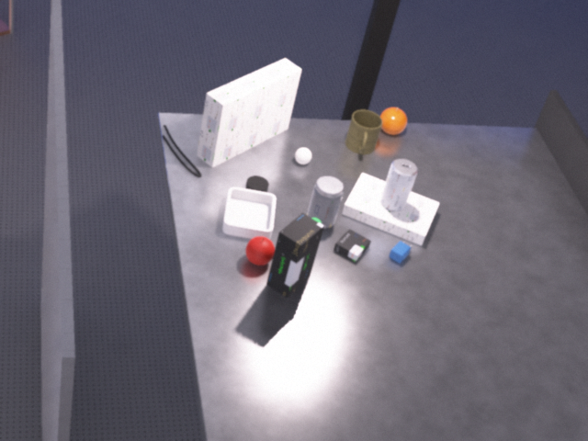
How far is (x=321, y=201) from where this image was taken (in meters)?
2.378

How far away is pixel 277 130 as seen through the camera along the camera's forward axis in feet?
8.775

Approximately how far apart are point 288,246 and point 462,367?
46.7cm

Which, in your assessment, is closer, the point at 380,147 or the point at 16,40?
the point at 380,147

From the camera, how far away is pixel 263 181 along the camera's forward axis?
2.501m

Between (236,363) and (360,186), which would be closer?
(236,363)

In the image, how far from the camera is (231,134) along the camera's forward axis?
8.232 ft

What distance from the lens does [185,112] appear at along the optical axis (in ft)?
13.028

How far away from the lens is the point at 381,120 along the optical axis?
8.772ft

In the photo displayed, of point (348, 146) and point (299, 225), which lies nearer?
point (299, 225)

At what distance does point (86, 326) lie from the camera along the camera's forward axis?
10.051ft

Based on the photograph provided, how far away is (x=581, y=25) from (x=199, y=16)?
6.681 ft

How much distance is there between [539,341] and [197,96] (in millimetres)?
2170

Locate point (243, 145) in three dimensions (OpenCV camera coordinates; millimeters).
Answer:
(-130, -195, 2586)

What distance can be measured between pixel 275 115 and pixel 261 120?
0.179ft

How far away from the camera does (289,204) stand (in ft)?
8.143

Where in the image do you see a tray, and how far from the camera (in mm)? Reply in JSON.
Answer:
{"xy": [249, 213], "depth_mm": 2423}

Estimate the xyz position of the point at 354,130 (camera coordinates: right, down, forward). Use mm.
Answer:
(161, -242, 2658)
